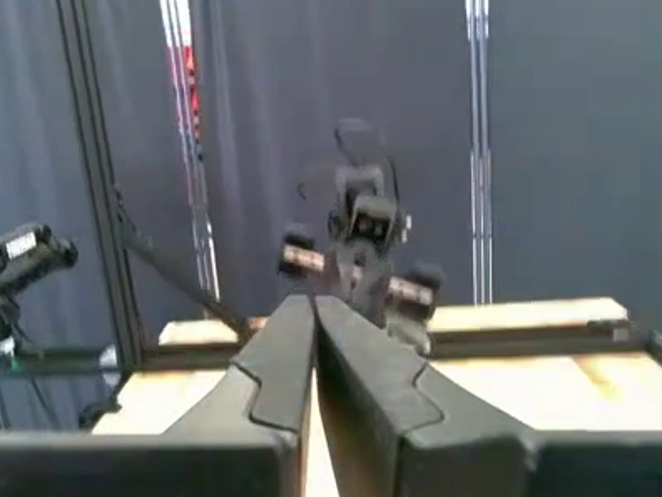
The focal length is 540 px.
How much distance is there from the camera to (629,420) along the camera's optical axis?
2.130ft

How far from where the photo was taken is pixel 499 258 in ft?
5.485

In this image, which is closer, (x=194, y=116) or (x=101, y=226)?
(x=101, y=226)

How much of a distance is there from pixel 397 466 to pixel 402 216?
58.2 cm

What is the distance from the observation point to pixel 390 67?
60.55 inches

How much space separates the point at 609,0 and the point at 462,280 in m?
0.829

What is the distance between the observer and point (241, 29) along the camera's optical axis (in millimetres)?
1532

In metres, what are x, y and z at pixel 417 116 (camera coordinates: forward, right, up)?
(1.573, 0.238, 0.375)

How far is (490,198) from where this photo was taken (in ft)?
5.323

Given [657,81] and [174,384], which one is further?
[657,81]

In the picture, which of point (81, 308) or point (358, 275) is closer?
point (358, 275)

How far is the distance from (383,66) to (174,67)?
609 mm

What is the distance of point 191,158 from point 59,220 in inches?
17.06

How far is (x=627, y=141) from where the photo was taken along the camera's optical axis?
1.547 metres

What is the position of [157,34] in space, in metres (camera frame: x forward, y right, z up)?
(1.533, -0.508, 0.630)

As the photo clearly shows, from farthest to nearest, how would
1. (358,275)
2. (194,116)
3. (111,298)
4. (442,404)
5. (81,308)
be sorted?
1. (194,116)
2. (81,308)
3. (111,298)
4. (358,275)
5. (442,404)

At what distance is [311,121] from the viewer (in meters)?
1.588

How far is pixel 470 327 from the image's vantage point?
2.850ft

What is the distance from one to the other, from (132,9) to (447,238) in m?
1.144

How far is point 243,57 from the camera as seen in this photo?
1.551 meters

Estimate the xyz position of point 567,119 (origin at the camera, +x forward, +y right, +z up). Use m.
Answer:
(1.546, 0.633, 0.350)

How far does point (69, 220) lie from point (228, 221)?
473 mm

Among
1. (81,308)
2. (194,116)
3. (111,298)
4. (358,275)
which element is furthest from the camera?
(194,116)
